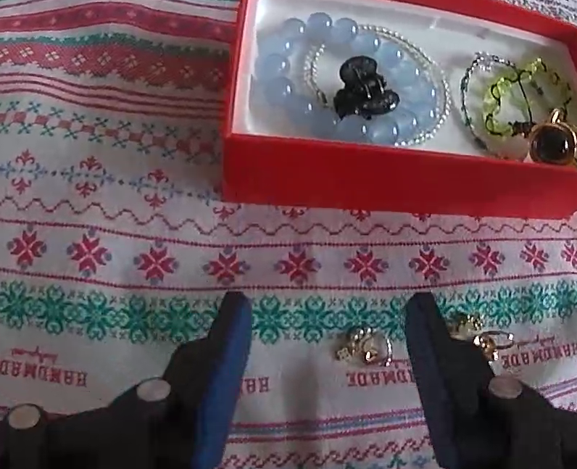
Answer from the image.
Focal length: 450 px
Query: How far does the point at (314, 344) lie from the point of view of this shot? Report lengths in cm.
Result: 16.9 centimeters
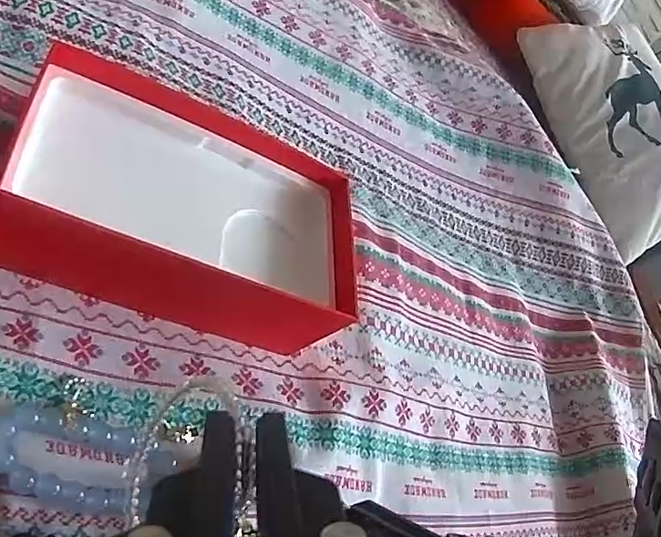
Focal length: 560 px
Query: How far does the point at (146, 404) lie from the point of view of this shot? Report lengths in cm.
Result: 23.2 centimeters
